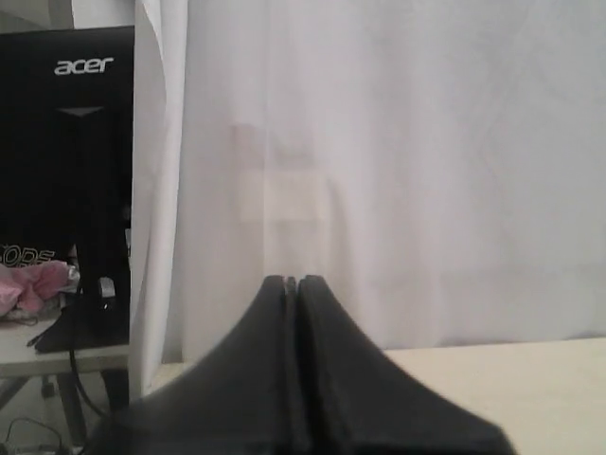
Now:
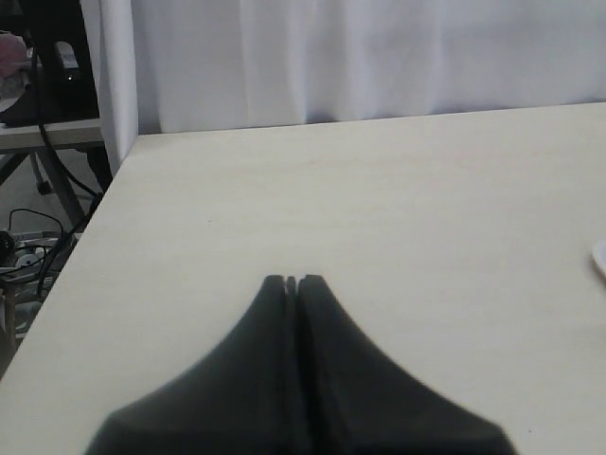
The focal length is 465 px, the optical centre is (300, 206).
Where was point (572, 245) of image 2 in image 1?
out of view
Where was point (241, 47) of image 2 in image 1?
hidden
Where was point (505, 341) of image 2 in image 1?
out of view
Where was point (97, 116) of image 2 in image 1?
[126, 342]
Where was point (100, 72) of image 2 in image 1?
[137, 310]
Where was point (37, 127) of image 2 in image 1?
[67, 353]
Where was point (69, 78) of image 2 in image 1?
[105, 306]
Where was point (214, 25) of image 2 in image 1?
[240, 270]
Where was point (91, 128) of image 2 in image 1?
[119, 355]
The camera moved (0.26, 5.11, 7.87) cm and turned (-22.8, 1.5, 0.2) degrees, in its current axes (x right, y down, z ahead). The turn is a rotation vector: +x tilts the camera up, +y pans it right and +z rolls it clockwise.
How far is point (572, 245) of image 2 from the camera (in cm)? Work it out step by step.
Match in image 1: out of view, so can't triangulate
Depth by eye ≈ 42.9 cm
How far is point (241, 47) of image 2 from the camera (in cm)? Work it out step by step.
Match in image 1: hidden, so can't triangulate
Depth by eye ≈ 62.0 cm
